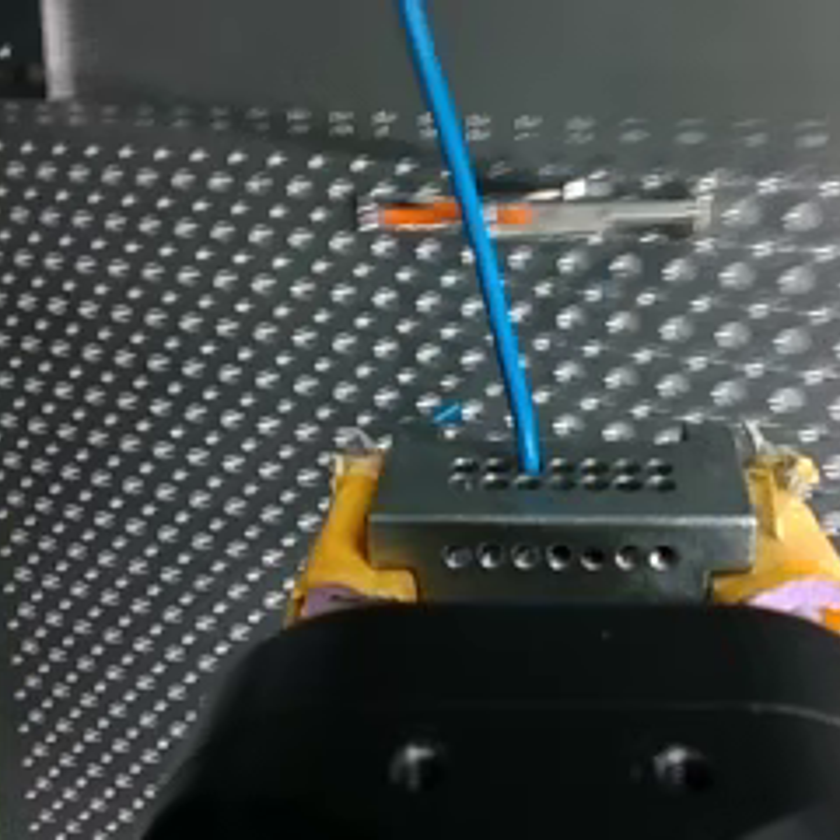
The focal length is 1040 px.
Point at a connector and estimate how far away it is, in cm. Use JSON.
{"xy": [561, 509], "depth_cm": 12.0}
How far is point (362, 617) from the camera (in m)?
0.09
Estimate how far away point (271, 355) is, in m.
0.44
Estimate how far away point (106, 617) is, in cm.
52.1
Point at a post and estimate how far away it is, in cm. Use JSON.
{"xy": [624, 215], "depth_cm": 36.6}
